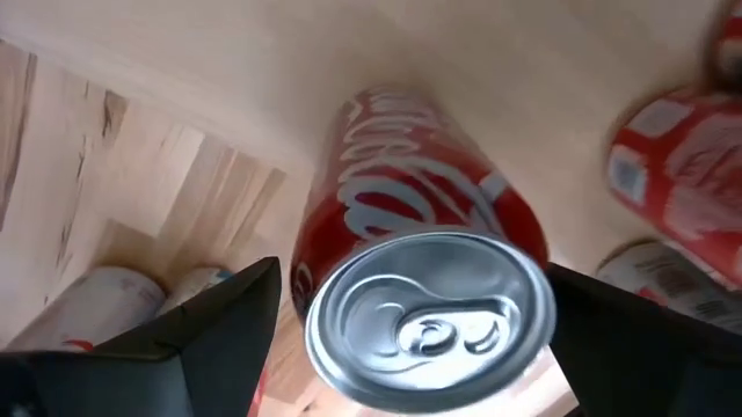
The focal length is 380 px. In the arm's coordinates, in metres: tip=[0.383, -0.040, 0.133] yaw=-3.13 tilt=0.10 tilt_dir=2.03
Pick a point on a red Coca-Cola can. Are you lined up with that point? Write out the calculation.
Red Coca-Cola can: at (423, 250)
Going straight down, the gripper lands at: (414, 272)
Error right in the image ≈ -0.003 m
Error up in the image ≈ 0.022 m
Image right, in the arm's axes = (cos(yaw), sin(yaw)) = (cos(-3.13), sin(-3.13)) = (-1.000, -0.012)
Image up, in the arm's axes = (-sin(yaw), cos(yaw)) = (0.012, -1.000)
Move = error right × image right + error up × image up = -0.003 × (-1.000, -0.012) + 0.022 × (0.012, -1.000) = (0.003, -0.022) m
New position = tip + move = (0.383, -0.040) + (0.003, -0.022) = (0.386, -0.062) m
Length of the move = √(0.003² + (-0.022)²) = 0.022 m
Lined up (within 0.02 m)? 0.022 ≥ 0.02, so no
